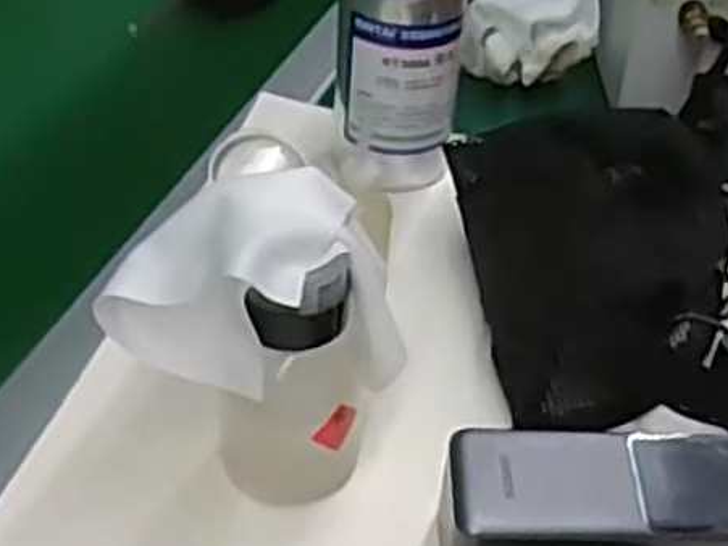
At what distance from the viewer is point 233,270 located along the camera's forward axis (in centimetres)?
42.4

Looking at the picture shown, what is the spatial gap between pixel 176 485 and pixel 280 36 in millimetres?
441

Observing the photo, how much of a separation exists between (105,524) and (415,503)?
0.428ft

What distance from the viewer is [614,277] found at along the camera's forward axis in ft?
1.772

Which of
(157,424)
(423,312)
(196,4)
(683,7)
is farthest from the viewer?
(196,4)

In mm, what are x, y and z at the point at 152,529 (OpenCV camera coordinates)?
(-88, 108, 484)

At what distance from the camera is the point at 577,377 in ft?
1.773

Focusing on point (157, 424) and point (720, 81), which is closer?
point (157, 424)

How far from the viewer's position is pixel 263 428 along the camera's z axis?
19.39 inches

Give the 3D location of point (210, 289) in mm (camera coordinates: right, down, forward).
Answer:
(-58, 6, 440)

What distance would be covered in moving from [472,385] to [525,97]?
306mm

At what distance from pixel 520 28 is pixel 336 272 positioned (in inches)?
15.38

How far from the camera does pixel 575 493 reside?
44.5 centimetres

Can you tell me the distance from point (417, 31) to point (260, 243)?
0.239 m

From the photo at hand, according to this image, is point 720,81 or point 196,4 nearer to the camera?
point 720,81

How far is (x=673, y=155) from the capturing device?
2.118ft

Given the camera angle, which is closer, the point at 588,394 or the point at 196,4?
the point at 588,394

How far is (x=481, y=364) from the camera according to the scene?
564 millimetres

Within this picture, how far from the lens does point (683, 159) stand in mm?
651

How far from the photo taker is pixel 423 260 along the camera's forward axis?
2.090ft

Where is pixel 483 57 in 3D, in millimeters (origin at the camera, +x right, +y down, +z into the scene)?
(83, -150, 782)

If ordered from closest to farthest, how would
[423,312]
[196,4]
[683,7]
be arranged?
[423,312]
[683,7]
[196,4]

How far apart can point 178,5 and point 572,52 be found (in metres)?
0.292
